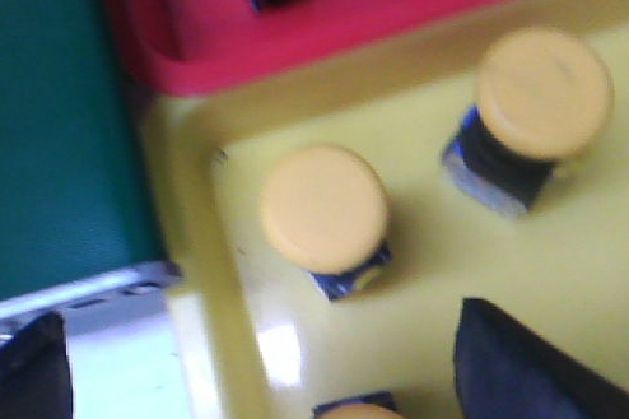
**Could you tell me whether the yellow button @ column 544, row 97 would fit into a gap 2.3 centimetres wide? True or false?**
false

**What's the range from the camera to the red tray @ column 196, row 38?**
28.6 centimetres

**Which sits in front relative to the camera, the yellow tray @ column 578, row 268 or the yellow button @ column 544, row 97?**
the yellow button

